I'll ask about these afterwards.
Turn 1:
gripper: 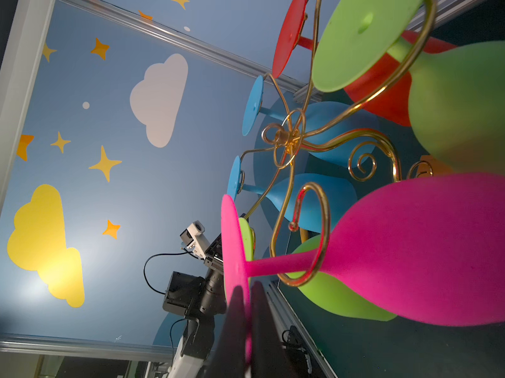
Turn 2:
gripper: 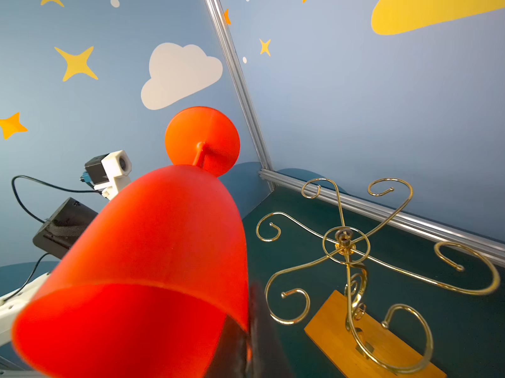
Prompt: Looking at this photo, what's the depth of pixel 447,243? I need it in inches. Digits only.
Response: 20.1

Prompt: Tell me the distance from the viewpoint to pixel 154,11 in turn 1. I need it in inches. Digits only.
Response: 24.8

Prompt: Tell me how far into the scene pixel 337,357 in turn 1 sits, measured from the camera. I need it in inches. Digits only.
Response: 20.3

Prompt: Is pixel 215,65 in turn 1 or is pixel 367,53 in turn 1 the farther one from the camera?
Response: pixel 215,65 in turn 1

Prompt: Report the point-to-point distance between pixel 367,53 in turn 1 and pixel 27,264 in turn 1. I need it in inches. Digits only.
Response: 40.7

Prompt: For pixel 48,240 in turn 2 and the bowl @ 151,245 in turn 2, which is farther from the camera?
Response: pixel 48,240 in turn 2

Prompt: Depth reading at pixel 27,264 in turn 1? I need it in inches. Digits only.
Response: 26.8

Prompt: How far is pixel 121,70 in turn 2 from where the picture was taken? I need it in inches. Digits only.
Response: 23.4

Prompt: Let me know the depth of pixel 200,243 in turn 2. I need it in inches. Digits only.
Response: 2.9

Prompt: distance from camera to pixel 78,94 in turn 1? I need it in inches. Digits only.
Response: 25.8

